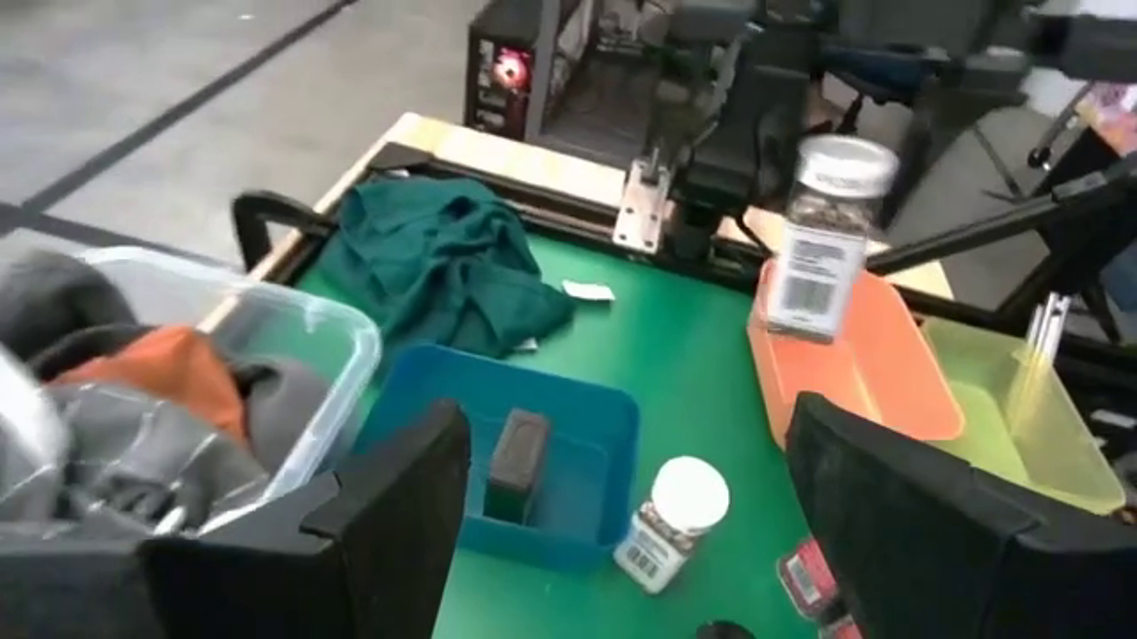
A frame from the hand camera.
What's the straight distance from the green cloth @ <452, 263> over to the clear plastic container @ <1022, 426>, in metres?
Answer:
Somewhere around 0.571 m.
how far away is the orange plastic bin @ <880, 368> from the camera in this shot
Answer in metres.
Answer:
Depth: 0.566 m.
